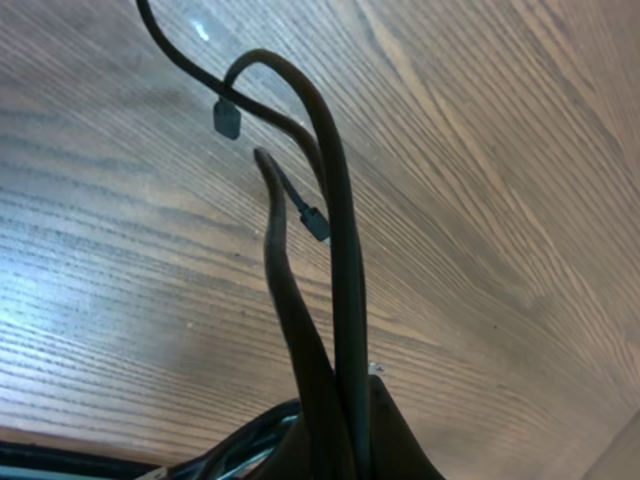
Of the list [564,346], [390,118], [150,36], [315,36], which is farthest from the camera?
[564,346]

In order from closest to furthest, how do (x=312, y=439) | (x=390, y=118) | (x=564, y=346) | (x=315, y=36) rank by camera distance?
(x=312, y=439)
(x=315, y=36)
(x=390, y=118)
(x=564, y=346)

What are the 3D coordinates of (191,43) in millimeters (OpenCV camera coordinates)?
(-70, -108, 245)

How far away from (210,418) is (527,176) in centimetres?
35.4

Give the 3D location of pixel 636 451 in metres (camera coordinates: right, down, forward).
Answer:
(0.600, 0.402, 0.764)

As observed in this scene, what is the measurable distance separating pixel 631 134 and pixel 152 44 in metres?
0.460

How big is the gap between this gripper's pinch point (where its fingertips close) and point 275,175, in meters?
0.212

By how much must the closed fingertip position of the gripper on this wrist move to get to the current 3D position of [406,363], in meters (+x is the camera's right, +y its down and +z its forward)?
(0.081, 0.092, 0.341)

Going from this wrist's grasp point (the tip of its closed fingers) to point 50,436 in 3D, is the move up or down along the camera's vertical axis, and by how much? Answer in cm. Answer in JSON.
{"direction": "down", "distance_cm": 10.2}

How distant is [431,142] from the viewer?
33.4 cm

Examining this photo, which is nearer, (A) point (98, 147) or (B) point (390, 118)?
(A) point (98, 147)

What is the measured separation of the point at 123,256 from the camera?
281 millimetres

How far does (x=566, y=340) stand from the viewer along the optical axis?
551 mm

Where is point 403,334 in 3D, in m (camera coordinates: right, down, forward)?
(0.081, 0.091, 0.415)

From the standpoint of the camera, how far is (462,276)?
0.415m

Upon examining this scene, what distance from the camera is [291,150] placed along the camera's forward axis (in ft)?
0.962

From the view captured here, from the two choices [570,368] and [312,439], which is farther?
[570,368]

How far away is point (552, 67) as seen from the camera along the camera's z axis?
351 mm

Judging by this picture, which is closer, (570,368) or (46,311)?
(46,311)

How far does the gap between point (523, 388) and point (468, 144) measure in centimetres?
37.9

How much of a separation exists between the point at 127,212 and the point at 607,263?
0.538 metres

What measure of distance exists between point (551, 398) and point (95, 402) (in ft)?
1.924

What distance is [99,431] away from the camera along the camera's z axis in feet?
1.074

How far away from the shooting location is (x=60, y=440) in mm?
318

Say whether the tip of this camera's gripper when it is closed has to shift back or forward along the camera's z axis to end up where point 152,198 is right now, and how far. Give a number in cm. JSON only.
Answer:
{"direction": "forward", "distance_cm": 17.8}

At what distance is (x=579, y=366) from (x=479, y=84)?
0.481 meters

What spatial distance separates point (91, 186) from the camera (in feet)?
0.843
